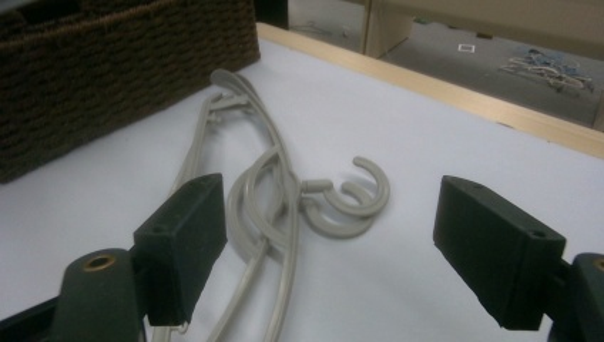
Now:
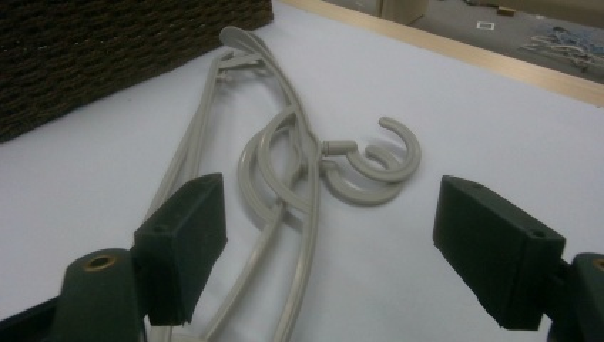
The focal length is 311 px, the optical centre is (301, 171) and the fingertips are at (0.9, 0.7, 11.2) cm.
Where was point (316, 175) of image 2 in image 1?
[296, 210]
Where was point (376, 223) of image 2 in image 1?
[351, 254]
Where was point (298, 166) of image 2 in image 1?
[280, 202]
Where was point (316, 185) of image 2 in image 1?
[296, 220]
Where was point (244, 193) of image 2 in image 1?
[231, 229]
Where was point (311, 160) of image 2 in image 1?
[291, 197]
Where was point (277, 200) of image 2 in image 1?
[260, 236]
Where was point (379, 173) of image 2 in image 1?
[353, 208]
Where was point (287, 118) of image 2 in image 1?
[270, 158]
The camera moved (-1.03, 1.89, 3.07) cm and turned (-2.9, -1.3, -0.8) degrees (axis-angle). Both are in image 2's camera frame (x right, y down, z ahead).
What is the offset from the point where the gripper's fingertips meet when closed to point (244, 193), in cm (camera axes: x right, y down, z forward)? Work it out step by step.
Same point in image 1: (231, 229)
Lens distortion: small
Without the rotation = (231, 229) rotated by (2.9, 1.3, 0.8) degrees = (238, 212)
Shift in y = 212 - 193 = 19 px
Pixels from centre = 212 - 171 = 41 px
Depth = (focal length × move down - pixels from centre × move ahead) / shift = (311 × 1.89 - 41 × 3.07) / 19 = (587.79 - 125.87) / 19 = 461.92 / 19 = 24.3 cm
Right of the camera = (x - centre x) × depth / focal length = (244 - 301) × 24.3 / 311 = -4.5 cm
Down from the camera = (y - centre y) × depth / focal length = (193 - 171) × 24.3 / 311 = 1.7 cm
Offset = (right, down, depth) - fingertips = (-4.5, 1.7, 24.3) - (0.9, 0.7, 11.2) = (-5.4, 1.0, 13.1) cm
Between the fingers? no
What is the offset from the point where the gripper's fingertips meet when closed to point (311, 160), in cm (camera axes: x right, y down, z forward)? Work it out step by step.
Same point in image 1: (291, 197)
Lens distortion: small
Without the rotation = (291, 197) rotated by (2.9, 1.3, 0.8) degrees = (298, 181)
Shift in y = 181 - 160 = 21 px
Pixels from centre = 181 - 171 = 10 px
Depth = (focal length × move down - pixels from centre × move ahead) / shift = (311 × 1.89 - 10 × 3.07) / 21 = (587.79 - 30.7) / 21 = 557.09 / 21 = 26.5 cm
Right of the camera = (x - centre x) × depth / focal length = (311 - 301) × 26.5 / 311 = 0.9 cm
Down from the camera = (y - centre y) × depth / focal length = (160 - 171) × 26.5 / 311 = -0.9 cm
Offset = (right, down, depth) - fingertips = (0.9, -0.9, 26.5) - (0.9, 0.7, 11.2) = (0.0, -1.6, 15.3) cm
Between the fingers? no
